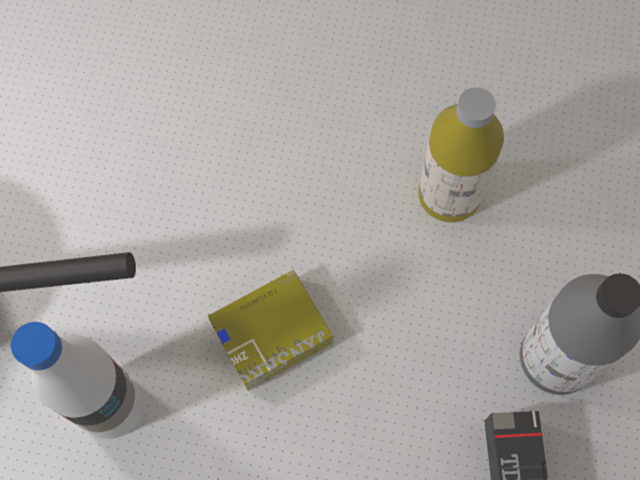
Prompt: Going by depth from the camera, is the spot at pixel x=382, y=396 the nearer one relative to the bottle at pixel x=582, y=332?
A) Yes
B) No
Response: B

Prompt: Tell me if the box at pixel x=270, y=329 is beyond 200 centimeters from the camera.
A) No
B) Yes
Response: A

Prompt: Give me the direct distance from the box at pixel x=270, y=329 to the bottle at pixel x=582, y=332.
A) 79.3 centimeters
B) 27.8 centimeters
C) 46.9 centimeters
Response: B

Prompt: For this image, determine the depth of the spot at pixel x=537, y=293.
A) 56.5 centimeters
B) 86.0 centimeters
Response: B

